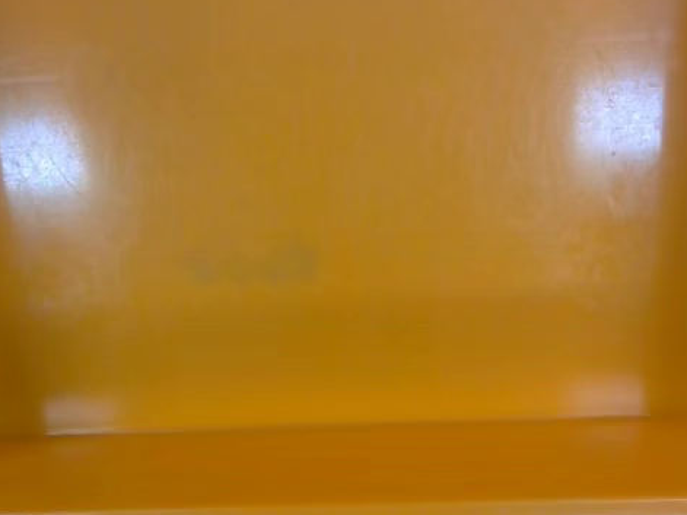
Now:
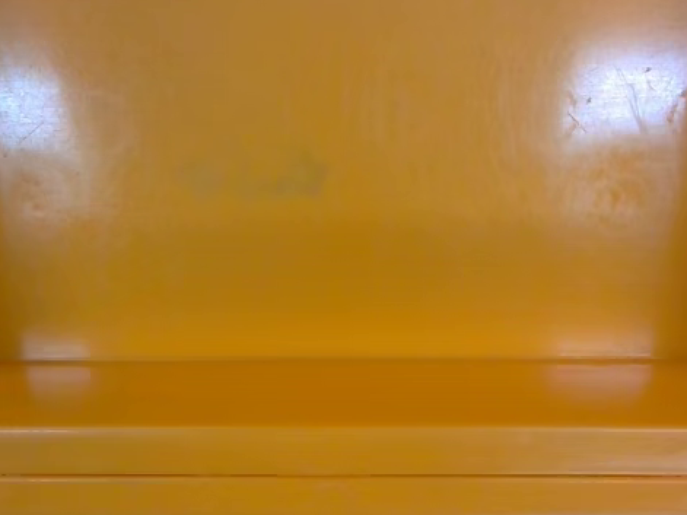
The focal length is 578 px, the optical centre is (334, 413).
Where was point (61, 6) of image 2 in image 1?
[71, 120]
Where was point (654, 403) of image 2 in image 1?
[638, 473]
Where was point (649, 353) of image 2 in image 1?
[642, 411]
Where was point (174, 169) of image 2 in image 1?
[178, 260]
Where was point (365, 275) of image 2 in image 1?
[361, 349]
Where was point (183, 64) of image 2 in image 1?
[182, 165]
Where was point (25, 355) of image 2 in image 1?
[47, 431]
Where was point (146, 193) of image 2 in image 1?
[153, 282]
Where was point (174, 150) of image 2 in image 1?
[177, 243]
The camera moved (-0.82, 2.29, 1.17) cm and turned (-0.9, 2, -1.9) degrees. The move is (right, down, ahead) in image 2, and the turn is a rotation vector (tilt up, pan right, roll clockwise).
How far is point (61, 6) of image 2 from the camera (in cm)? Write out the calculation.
Same point in image 1: (71, 120)
Lens distortion: too large to triangulate
Estimated depth ≈ 18.9 cm
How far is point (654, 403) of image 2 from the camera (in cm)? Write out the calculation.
Same point in image 1: (638, 473)
Lens distortion: small
Without the rotation = (638, 473) rotated by (0.9, -2, 1.9) degrees = (610, 472)
Disparity in y = 472 - 403 = 69 px
Pixels from centre = 472 - 413 = 59 px
Depth = (focal length * move down - pixels from centre * move ahead) / disparity = (578 * 2.29 - 59 * 1.17) / 69 = (1323.62 - 69.03) / 69 = 1254.59 / 69 = 18.2 cm
